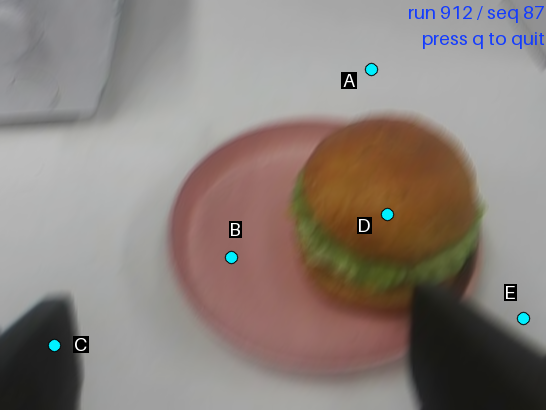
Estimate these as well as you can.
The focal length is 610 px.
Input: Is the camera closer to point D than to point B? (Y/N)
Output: Y
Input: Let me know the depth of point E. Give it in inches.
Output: 16.1 inches
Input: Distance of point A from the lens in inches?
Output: 22.8 inches
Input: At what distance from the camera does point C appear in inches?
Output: 4.6 inches
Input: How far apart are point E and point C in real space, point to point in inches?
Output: 14.1 inches
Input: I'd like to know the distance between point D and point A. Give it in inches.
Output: 10.7 inches
